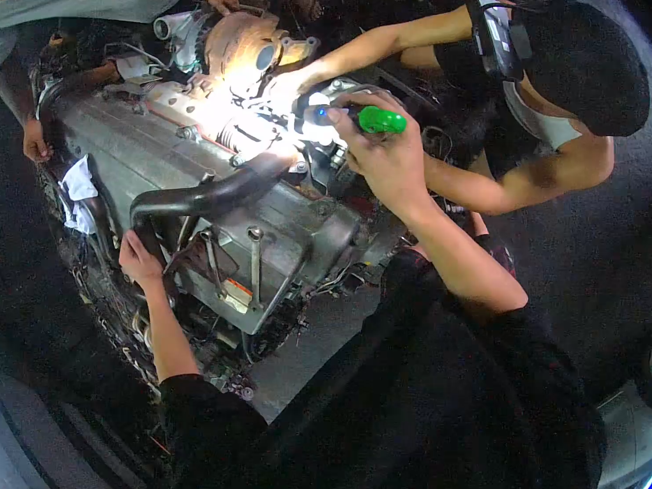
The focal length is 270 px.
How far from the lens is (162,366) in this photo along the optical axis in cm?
36.6

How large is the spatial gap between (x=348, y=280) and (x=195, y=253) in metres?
0.627

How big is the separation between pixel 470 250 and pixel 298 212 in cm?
29.3

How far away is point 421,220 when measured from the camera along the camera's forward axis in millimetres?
275

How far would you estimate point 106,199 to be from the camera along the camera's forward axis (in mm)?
489

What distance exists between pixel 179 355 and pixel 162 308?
0.097 metres

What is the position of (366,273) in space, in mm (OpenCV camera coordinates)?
(145, 103, 966)

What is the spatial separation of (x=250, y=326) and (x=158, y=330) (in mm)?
213

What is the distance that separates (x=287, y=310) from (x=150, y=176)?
1.123 meters

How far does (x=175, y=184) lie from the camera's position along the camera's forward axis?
17.03 inches

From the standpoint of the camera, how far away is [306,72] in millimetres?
542

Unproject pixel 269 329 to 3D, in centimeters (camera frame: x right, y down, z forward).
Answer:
(-29.0, 44.0, 133.5)

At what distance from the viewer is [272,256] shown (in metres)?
0.426

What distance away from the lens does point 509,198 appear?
0.439m

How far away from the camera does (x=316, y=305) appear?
5.297 ft

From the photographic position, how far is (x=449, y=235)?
27.6 centimetres

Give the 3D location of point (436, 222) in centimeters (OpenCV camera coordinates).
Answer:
(11.9, -2.5, 27.3)

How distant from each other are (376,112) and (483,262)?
20.4cm
